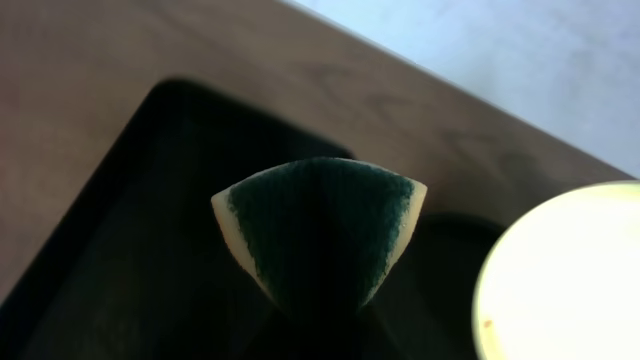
I want to know how far the spot at [60, 118] is from the sponge at [320, 225]. Measure in mm.
285
I want to know how far the spot at [233, 57] is from the spot at [373, 105]. Measure in mm.
172
I want to know how far the spot at [214, 62] is from the spot at [453, 70]. Measure in mm.
325
I want to know how far the spot at [278, 236] is from the spot at [134, 39]. Measure in mm.
329
Compute the depth of the spot at [233, 57] in camera coordinates. Measure in mm.
350
Tell me the distance from the viewpoint to the sponge at [320, 225]. Measure in mm.
79
Nearer to camera: the spot at [60, 118], or the spot at [453, 70]?
spot at [60, 118]
What's the depth of the spot at [373, 105] in this frame (mm)?
402
